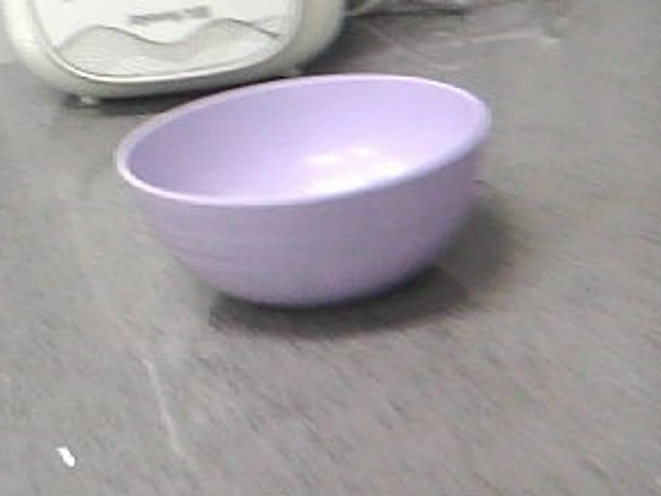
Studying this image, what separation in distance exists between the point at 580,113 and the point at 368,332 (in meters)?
0.236

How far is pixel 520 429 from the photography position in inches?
12.35

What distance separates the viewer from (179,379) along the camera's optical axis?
1.204 feet

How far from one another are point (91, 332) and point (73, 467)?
88 mm

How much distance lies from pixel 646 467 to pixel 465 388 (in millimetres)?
66

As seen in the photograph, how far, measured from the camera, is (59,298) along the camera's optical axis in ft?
1.444

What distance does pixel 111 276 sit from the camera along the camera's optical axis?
45.3cm

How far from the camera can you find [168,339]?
0.395 m

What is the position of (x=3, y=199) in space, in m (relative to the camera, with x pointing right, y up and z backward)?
(-0.155, 0.023, -0.553)

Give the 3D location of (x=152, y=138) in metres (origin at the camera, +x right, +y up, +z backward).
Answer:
(-0.066, 0.041, -0.431)

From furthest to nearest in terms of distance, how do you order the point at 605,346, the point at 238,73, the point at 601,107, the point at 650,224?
the point at 238,73, the point at 601,107, the point at 650,224, the point at 605,346

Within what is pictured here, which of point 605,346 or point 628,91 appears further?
point 628,91

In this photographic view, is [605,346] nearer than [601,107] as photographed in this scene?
Yes

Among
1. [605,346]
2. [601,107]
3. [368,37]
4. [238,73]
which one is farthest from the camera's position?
[368,37]

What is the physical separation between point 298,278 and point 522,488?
0.369 ft

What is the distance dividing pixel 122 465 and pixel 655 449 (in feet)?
0.492

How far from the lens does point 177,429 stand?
34.0 centimetres

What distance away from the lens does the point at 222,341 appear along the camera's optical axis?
0.387 metres

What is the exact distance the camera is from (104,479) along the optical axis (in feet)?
1.055

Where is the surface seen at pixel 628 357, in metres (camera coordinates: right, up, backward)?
(0.092, -0.034, -0.341)

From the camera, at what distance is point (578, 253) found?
1.354 feet

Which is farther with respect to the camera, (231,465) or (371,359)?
(371,359)

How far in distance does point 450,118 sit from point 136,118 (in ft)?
0.902
